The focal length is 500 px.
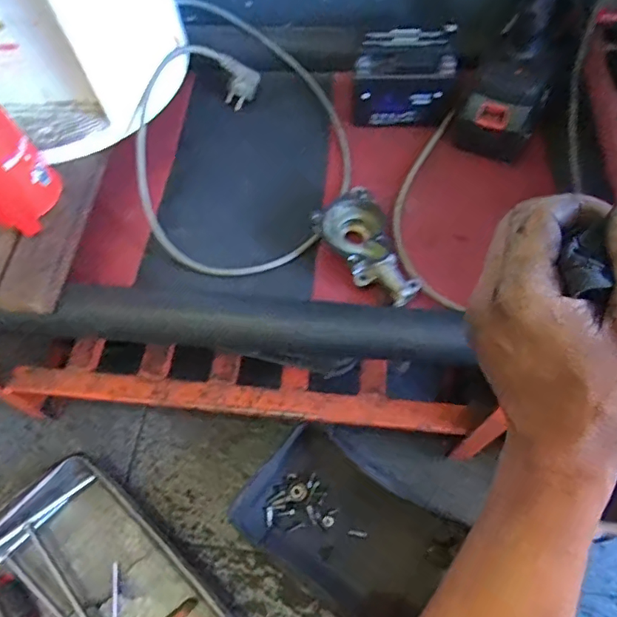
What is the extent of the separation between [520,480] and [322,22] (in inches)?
23.07

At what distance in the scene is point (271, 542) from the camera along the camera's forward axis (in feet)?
2.230

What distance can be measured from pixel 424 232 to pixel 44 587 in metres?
0.653

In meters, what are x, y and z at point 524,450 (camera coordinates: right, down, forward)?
(0.101, 0.067, 0.235)

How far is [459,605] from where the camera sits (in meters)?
0.236

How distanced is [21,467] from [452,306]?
0.683 meters

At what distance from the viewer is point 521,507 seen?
23.3 cm

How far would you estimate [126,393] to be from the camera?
64.7 centimetres

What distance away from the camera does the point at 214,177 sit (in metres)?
0.595

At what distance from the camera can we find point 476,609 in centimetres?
23.2

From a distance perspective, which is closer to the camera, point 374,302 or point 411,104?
point 374,302

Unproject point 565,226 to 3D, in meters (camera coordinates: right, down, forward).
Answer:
(0.115, -0.037, 0.223)

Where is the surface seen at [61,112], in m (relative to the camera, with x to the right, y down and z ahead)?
(-0.247, -0.197, 0.501)

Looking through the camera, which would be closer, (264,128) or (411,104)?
(411,104)

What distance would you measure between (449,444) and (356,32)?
0.547 meters

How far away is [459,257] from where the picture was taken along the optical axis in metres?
0.526

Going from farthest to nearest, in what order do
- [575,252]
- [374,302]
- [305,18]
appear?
[305,18], [374,302], [575,252]

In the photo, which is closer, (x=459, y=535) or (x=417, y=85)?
(x=417, y=85)

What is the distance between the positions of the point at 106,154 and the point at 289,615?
600mm

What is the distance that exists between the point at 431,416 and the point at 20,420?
631 mm

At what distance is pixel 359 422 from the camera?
625mm

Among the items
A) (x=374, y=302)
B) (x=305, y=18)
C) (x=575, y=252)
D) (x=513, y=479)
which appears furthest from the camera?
(x=305, y=18)

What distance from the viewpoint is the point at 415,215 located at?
20.94 inches
